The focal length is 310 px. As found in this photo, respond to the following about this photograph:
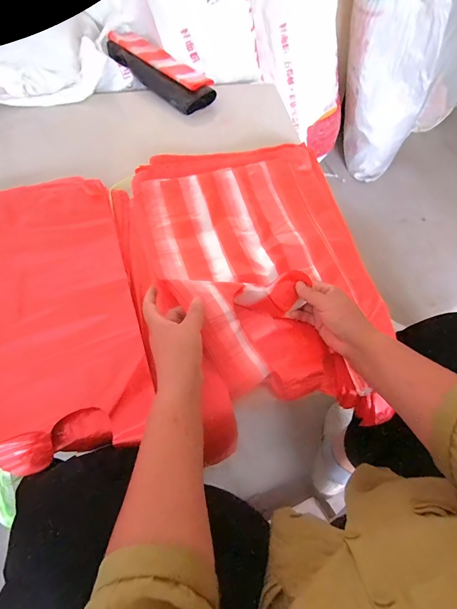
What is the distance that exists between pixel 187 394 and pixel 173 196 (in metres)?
0.379

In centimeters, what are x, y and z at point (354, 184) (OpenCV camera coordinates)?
(50.8, -48.7, 123.8)

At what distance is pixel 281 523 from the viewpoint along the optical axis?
14.68 inches

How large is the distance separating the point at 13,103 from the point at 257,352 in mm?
784

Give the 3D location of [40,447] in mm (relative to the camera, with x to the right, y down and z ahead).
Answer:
(-245, 186, 398)

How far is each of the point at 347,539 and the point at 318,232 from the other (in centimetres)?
44.6

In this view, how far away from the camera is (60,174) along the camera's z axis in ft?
2.685

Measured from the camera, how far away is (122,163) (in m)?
0.867

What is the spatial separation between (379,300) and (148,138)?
733 mm

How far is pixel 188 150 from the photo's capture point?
2.873 feet

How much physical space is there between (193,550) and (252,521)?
0.173m

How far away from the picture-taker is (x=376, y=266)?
1.115 metres

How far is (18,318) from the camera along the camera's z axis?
0.470 meters

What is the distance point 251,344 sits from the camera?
0.445 meters

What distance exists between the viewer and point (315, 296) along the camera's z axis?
446 mm

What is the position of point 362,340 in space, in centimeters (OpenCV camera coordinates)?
(17.7, 4.8, 40.6)

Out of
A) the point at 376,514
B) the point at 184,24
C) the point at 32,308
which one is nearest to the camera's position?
the point at 376,514

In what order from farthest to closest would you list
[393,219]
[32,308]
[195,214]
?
[393,219] → [195,214] → [32,308]

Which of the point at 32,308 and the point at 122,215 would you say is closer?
the point at 32,308

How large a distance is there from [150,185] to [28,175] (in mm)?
441

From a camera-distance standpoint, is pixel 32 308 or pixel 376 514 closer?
pixel 376 514

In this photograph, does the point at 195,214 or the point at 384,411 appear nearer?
the point at 384,411

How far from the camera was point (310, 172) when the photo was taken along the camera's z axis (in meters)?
0.626
